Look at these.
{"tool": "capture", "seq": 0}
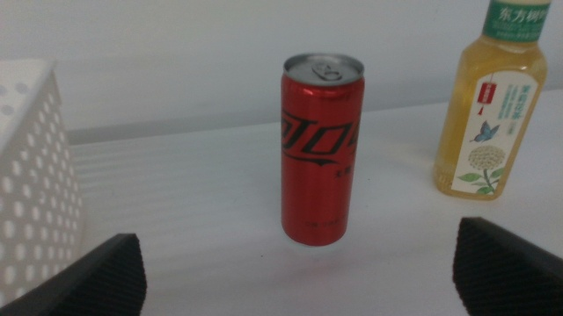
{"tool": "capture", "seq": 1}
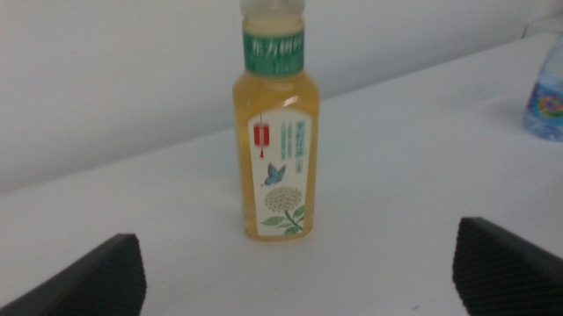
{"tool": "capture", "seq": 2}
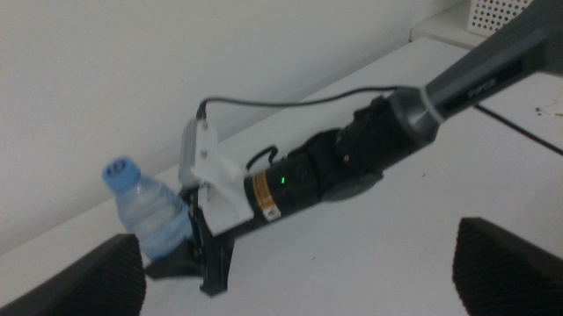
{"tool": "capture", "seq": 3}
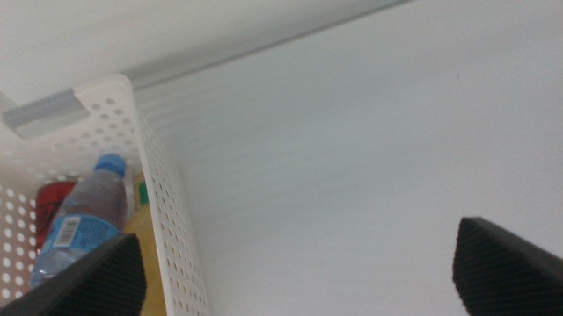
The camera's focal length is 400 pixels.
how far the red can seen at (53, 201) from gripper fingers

0.419 meters.

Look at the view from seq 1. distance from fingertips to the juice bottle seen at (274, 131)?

0.161 meters.

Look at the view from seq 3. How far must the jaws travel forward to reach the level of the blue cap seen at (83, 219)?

0.223 meters.

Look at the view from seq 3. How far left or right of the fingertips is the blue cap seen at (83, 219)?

0.186 meters left.

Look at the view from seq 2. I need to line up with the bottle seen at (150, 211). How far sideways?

0.126 meters left.

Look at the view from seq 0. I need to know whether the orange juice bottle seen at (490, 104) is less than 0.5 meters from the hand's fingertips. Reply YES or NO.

YES.

